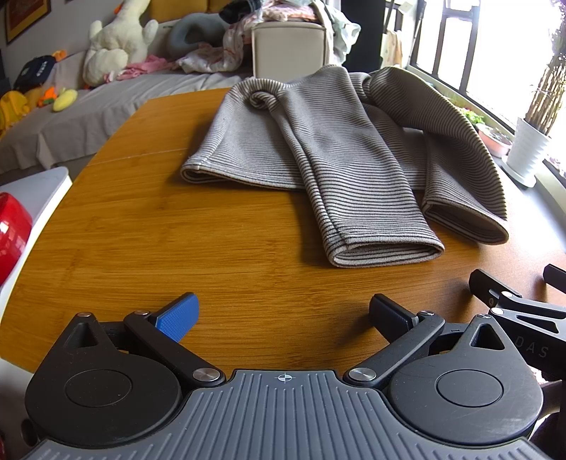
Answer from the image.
What distance is the spot at (231, 178) from the camera at?

8.9 inches

Give an estimate of the distance between the spot at (419, 271) and the spot at (319, 270).

2.9 inches

Between the spot at (187, 83) and the spot at (419, 271), which is at greater depth?

the spot at (187, 83)

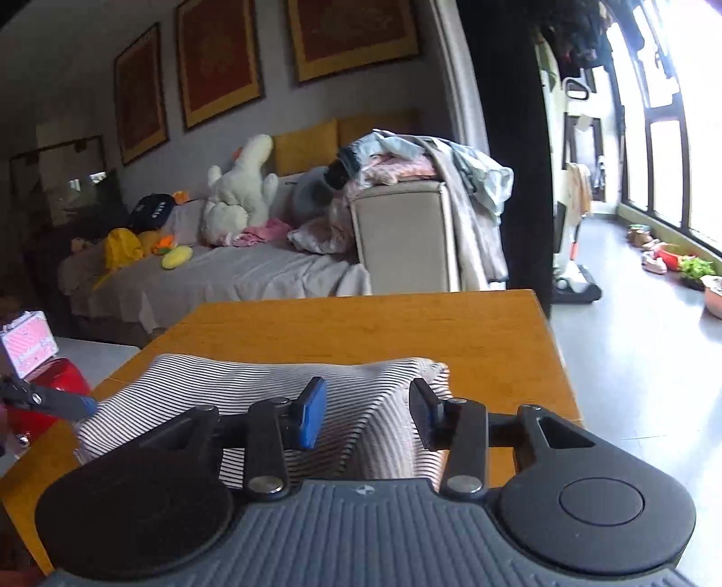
What distance is the spot at (368, 335) from the camera at?

14.3 inches

Give an estimate of the distance between the spot at (265, 122) and the spot at (573, 356).

73.3 inches

Between the spot at (570, 84) and the spot at (419, 272), which is at greater depth?

the spot at (570, 84)

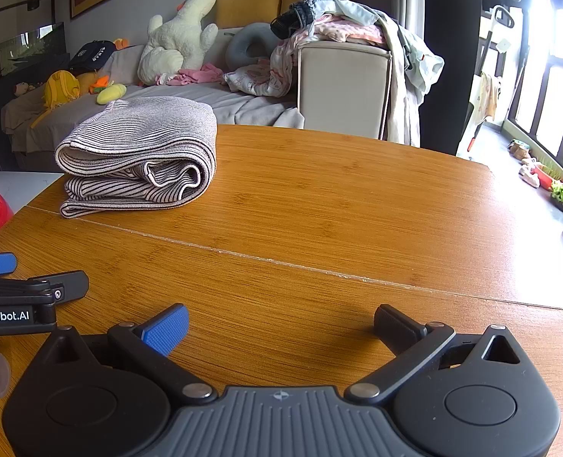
What distance is the spot at (143, 241) from the camera at?

7.9 inches

Give an estimate of the distance between the spot at (190, 337) and the spot at (143, 241).

3.8 inches

Between the spot at (473, 240) and the spot at (483, 358), which is at greater depth?

the spot at (473, 240)

